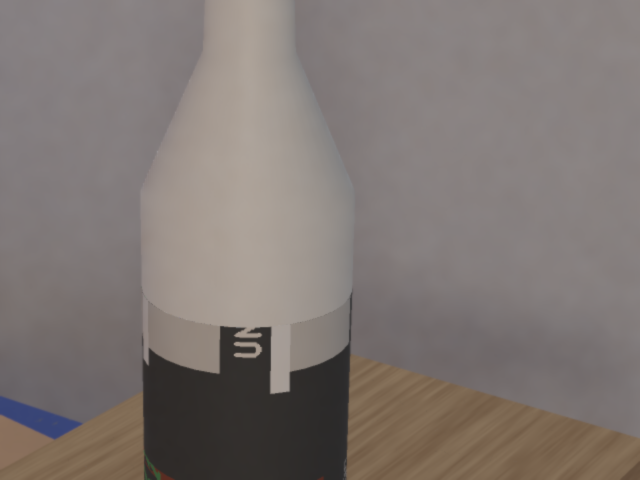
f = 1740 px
Depth-wise, the point at (630, 316) or the point at (350, 411): which comes first? Return JSON.
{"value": "point at (350, 411)"}
Is it the case that the point at (105, 340) is closer to the camera than the point at (305, 281)? Return JSON.
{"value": false}
Distance of the point at (507, 274) from the lens? [metres] Return JSON.
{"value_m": 1.31}
How far is the point at (466, 252) from where the picture was taken? [metres] Return JSON.
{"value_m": 1.33}
dist the point at (305, 281) to the point at (349, 423)? [metres] Return JSON.
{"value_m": 0.28}
Please estimate how far the point at (105, 340) lies from the point at (630, 316). [metres] Return JSON.
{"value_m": 0.51}
How far does the camera sit from the point at (349, 423)? [metres] Return JSON.
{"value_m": 0.86}
